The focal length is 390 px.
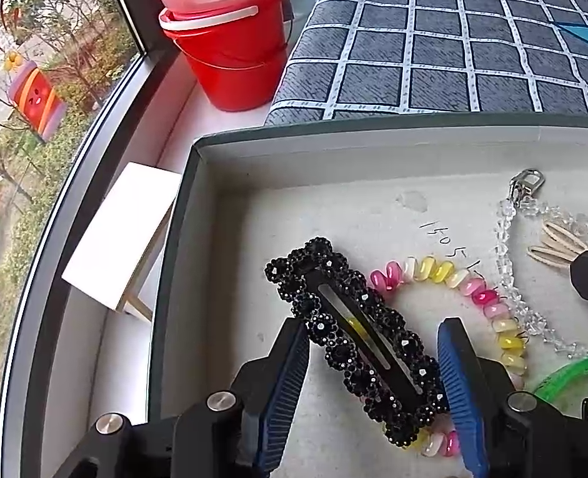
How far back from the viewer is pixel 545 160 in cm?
14.8

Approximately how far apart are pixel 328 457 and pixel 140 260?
1.923ft

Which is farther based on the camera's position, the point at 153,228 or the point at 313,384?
the point at 153,228

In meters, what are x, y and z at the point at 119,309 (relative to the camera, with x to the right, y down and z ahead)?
(-0.305, 0.119, 0.611)

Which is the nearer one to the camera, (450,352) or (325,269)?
(450,352)

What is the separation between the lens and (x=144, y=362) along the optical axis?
749 millimetres

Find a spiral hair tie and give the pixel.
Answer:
[471,290]

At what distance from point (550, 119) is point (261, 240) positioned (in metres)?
0.136

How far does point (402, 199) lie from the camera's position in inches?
6.21

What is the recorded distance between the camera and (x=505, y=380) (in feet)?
0.256

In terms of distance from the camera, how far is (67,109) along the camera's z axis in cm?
75.0

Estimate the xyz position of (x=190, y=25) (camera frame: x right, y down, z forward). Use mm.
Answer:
(-262, -481, 773)

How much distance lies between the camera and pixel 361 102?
19.7cm

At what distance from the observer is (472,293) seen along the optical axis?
0.419ft

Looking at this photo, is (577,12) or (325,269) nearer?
(325,269)

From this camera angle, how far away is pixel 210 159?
0.517 ft

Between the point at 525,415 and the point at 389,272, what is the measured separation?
0.256ft

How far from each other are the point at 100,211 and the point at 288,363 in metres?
0.726
